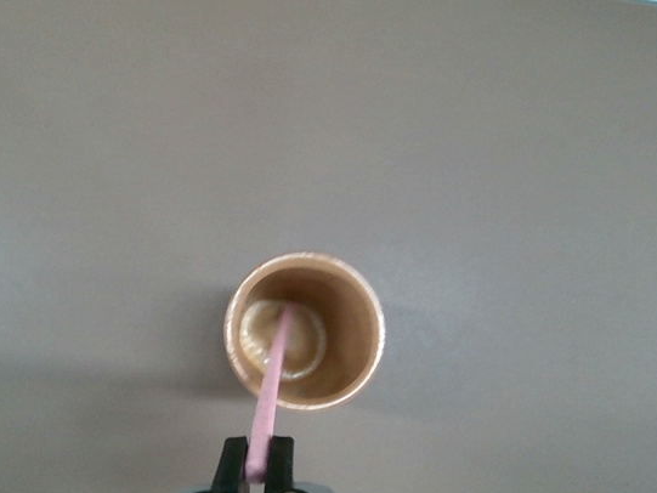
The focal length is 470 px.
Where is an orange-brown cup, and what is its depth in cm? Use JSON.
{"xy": [333, 351], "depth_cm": 30.0}
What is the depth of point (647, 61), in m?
0.395
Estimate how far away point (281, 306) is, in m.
0.315
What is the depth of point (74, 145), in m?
0.354
